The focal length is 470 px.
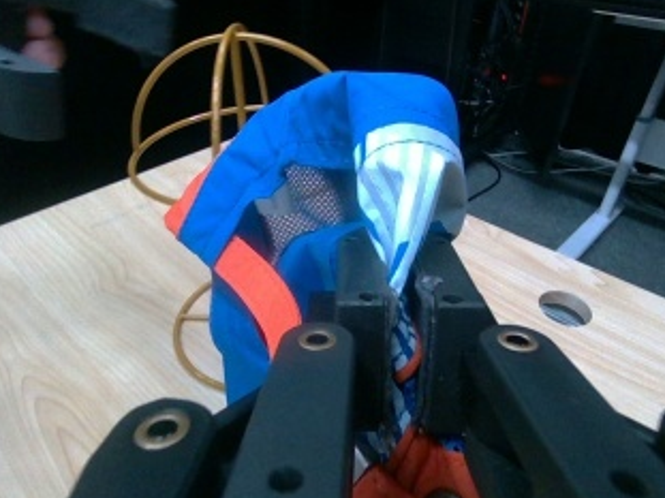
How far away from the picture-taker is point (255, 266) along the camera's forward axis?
0.127m

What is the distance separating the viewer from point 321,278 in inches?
4.69

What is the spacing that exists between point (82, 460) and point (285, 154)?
306 millimetres

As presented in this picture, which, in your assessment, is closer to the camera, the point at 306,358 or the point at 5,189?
the point at 306,358

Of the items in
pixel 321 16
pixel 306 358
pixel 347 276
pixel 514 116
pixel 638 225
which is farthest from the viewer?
pixel 514 116

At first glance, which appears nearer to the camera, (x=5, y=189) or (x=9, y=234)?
(x=9, y=234)

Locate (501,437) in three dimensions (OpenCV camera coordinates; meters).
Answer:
(0.025, 0.028, 0.068)

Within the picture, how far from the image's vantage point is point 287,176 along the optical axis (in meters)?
0.139

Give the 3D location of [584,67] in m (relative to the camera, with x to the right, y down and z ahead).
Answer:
(0.800, -0.577, 1.444)

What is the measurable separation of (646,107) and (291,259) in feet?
5.495

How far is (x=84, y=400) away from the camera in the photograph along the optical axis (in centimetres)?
36.8

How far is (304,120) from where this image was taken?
0.427 ft

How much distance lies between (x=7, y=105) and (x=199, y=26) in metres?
1.364

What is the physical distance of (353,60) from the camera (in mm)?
1556

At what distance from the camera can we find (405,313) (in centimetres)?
9.1

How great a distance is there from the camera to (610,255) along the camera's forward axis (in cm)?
153.8

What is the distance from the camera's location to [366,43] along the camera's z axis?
1.489 meters

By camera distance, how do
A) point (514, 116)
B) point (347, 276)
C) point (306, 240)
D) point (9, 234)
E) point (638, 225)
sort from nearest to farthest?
point (347, 276)
point (306, 240)
point (9, 234)
point (638, 225)
point (514, 116)

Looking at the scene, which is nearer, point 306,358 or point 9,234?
point 306,358

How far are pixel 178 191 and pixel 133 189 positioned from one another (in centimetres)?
6.1

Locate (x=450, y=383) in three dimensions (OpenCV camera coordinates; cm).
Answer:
(2.1, 2.4, 8.1)

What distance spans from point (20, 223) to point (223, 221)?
53.0 centimetres
